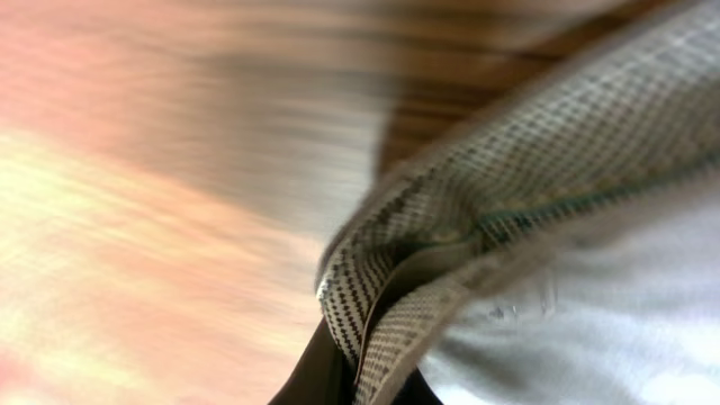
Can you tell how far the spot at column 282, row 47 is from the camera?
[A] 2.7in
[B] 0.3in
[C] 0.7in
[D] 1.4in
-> A
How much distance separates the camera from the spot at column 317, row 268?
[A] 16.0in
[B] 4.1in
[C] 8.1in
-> B
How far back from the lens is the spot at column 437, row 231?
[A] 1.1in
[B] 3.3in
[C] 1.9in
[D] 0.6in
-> B
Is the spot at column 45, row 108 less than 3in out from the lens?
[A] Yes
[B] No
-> B
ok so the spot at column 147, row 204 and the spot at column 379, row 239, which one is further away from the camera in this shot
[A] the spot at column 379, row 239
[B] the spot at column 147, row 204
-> B
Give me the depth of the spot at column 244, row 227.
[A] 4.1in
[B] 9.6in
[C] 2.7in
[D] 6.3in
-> A
